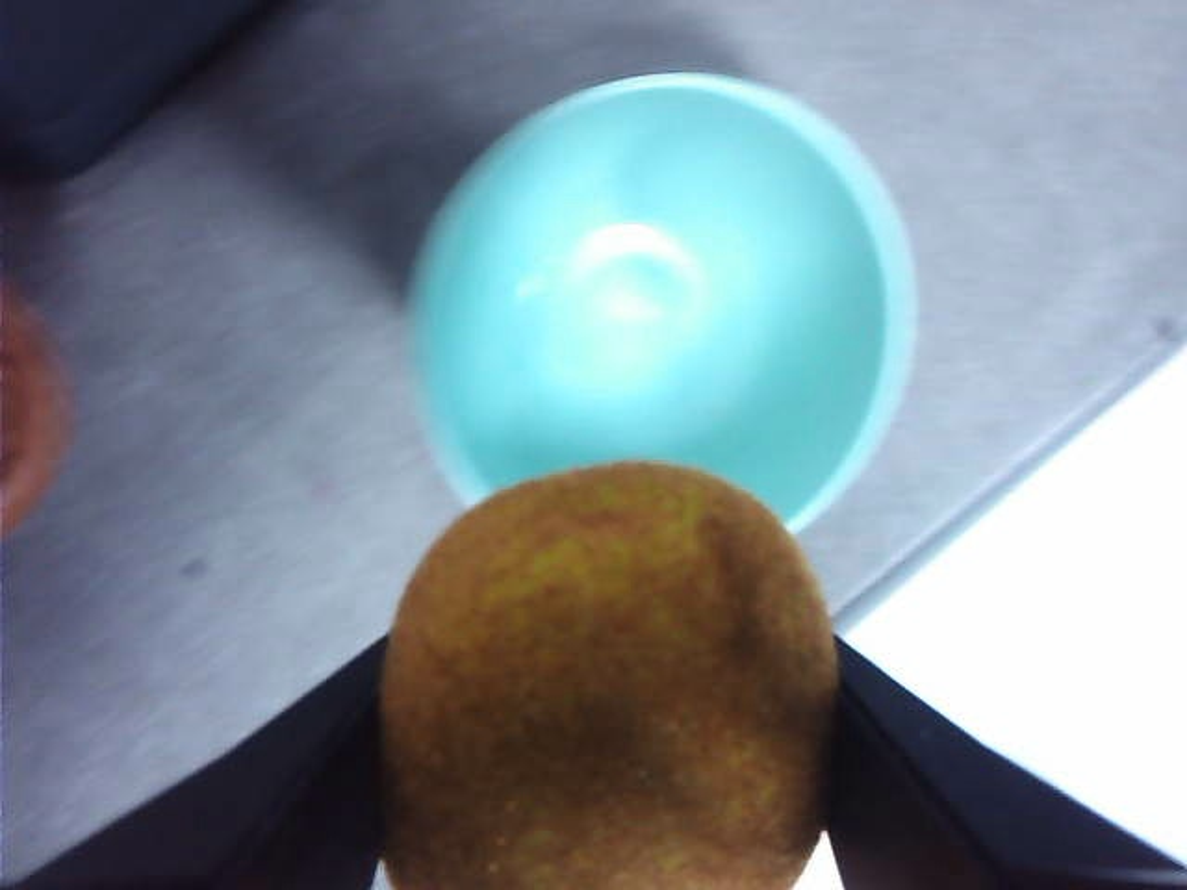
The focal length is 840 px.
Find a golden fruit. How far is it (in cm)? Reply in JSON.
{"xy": [611, 683], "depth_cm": 8.2}
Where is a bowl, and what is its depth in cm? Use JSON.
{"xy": [659, 299], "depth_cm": 25.6}
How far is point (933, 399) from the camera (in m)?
0.278
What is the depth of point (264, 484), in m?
0.253
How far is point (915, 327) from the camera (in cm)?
27.2
